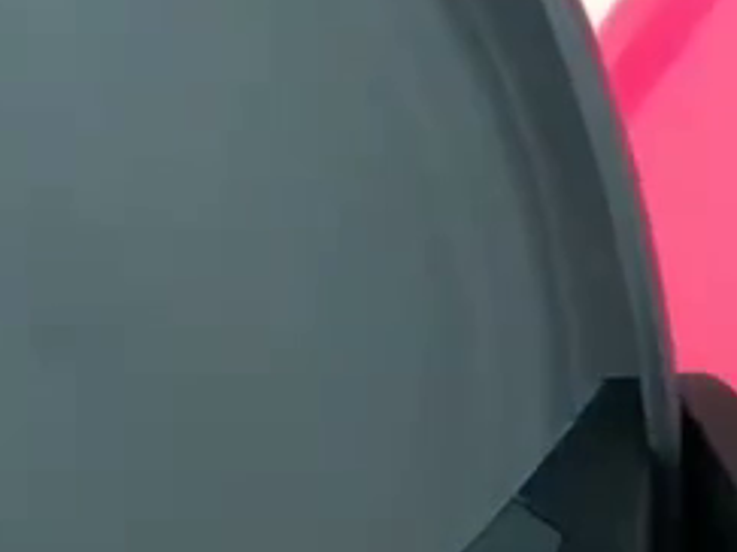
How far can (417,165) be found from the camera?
0.127 meters

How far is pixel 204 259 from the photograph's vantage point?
14.1 centimetres

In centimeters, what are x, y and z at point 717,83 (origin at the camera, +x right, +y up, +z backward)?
(10.9, 6.1, -29.3)

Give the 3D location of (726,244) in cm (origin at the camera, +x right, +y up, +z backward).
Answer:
(10.7, 0.9, -28.0)

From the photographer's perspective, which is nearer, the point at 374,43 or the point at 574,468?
the point at 574,468

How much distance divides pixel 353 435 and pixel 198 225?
0.117 ft

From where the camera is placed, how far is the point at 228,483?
0.464 ft

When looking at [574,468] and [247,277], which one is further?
[247,277]

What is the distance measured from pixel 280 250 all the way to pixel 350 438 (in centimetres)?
2.7

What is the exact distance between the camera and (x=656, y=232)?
11.31 inches

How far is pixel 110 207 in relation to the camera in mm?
146

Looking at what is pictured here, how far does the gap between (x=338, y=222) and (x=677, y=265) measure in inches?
6.99

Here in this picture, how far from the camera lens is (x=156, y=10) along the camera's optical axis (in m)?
0.139

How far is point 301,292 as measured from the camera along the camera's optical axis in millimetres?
136

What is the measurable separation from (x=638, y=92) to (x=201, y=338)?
0.199 meters

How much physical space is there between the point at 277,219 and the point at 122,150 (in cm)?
2.5

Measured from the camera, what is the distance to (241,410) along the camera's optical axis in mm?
140

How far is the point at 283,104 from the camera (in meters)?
0.134

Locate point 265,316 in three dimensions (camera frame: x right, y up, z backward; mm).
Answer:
(-13, -5, -138)

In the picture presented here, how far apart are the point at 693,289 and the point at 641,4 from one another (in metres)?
0.088
